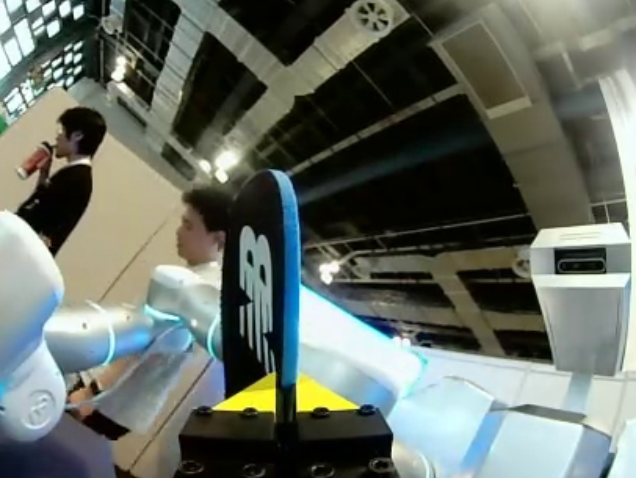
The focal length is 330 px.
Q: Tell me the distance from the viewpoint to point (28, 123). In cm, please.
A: Estimated at 166.1 centimeters.
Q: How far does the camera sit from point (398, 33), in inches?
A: Estimated at 154.6 inches.
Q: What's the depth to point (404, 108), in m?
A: Close to 4.745 meters.
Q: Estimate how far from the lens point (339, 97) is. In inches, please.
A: Maybe 204.3 inches.
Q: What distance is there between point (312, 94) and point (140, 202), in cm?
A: Roughly 421.4 centimeters in a straight line.
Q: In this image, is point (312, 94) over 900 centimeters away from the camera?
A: No.
